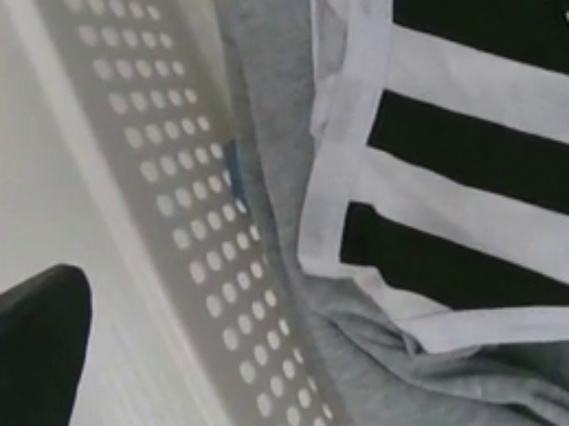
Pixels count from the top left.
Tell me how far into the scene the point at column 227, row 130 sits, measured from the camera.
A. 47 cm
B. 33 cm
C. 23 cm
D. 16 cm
B
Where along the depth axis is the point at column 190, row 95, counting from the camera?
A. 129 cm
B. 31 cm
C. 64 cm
B
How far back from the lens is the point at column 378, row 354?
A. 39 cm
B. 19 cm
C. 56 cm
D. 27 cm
D
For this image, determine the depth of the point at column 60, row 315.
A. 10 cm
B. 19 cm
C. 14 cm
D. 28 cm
C
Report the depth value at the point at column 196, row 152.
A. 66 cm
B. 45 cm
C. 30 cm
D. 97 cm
C
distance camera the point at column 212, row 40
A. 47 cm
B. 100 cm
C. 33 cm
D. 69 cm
C
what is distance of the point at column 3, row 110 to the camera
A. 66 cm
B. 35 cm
B
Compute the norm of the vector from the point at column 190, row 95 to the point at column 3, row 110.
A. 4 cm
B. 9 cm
B
